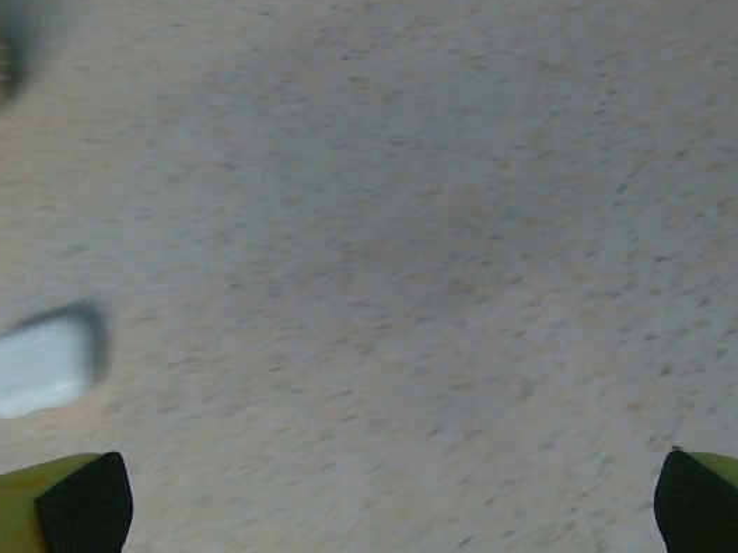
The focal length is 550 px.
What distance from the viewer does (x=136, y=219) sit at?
30.9 centimetres

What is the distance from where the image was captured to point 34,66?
0.366 meters

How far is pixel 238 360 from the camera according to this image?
270mm

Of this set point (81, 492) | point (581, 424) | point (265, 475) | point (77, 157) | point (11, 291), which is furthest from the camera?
point (77, 157)

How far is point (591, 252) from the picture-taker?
0.825ft

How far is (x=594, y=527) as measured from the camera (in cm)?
21.6

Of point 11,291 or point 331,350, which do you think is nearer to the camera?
point 331,350

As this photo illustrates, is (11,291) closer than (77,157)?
Yes

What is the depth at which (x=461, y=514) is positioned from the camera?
0.228m

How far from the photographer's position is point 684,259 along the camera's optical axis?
9.52 inches

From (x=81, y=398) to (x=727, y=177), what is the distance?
13.11 inches

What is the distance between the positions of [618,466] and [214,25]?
1.091ft

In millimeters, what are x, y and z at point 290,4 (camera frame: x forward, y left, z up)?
(338, 48, 168)

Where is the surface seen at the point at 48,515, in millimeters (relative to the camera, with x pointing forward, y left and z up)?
(74, 43, -32)

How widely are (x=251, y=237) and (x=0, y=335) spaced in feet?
0.493

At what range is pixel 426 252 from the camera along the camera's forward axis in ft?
0.879

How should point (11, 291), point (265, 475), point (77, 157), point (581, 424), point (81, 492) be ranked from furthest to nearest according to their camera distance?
point (77, 157) > point (11, 291) > point (265, 475) > point (581, 424) > point (81, 492)

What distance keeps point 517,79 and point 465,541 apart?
8.95 inches

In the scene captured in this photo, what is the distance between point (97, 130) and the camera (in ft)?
1.104

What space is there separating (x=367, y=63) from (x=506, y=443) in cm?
21.6

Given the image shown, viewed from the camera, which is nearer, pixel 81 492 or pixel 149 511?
pixel 81 492

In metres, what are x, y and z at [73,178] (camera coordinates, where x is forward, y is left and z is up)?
(0.328, 0.176, 0.058)

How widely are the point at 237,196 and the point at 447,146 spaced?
116 millimetres
